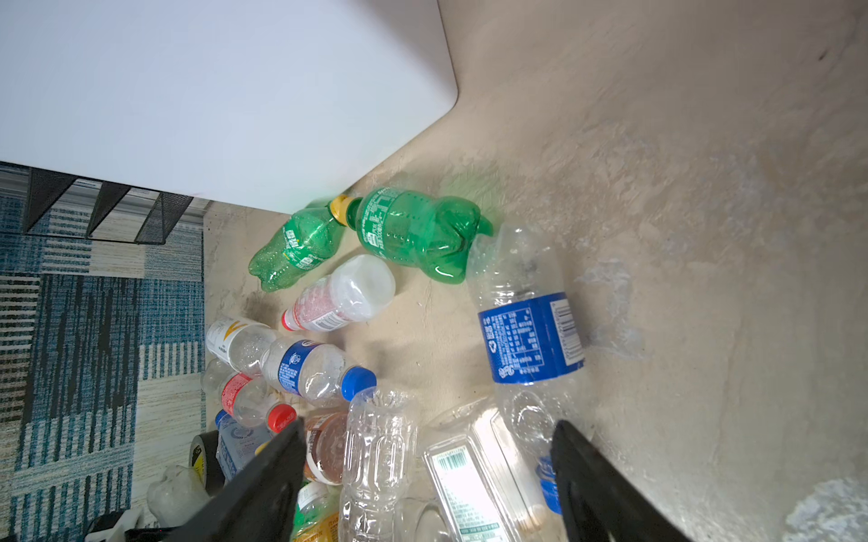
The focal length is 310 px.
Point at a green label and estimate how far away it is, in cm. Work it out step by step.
Location: (381, 200)
Opposite edges: (371, 250), (386, 187)
Size in the image = sqrt((386 - 371)^2 + (250 - 187)^2) = 65 px
Actual size: about 5.1 cm
Distance = focal length * actual size / size in the image = 310 * 5.1 / 65 = 24.3 cm
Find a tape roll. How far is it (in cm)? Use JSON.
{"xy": [203, 446], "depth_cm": 55.2}
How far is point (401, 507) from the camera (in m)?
0.229
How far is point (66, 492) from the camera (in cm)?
52.8
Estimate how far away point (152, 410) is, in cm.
63.5
